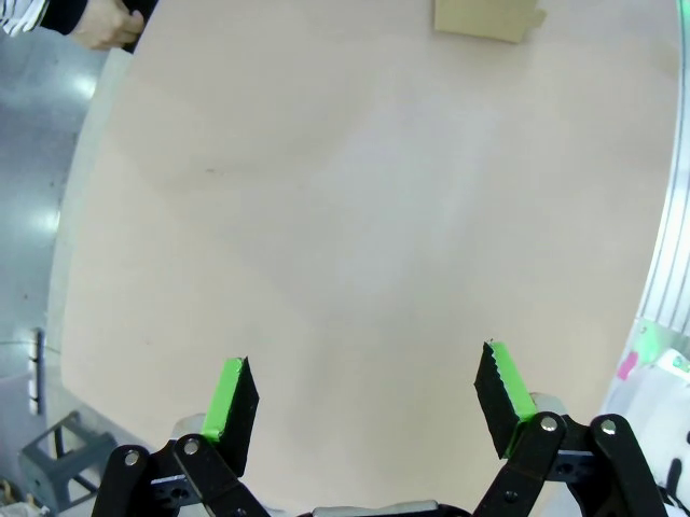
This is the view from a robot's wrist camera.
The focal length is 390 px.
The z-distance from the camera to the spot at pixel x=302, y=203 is 34.8cm.
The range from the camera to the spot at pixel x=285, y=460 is 36.2cm.
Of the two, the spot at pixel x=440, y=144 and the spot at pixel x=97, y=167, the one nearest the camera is the spot at pixel x=440, y=144.
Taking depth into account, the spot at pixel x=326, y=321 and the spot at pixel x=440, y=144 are 18.7cm apart.
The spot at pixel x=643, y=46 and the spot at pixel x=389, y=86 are 28.9cm apart.
